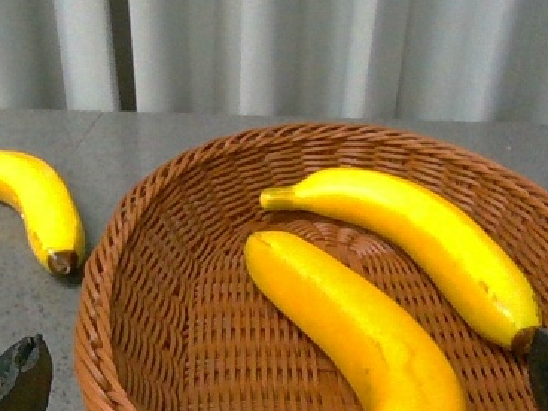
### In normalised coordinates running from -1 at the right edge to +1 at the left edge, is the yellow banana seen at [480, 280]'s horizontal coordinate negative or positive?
Negative

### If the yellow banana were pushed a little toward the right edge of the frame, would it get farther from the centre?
Yes

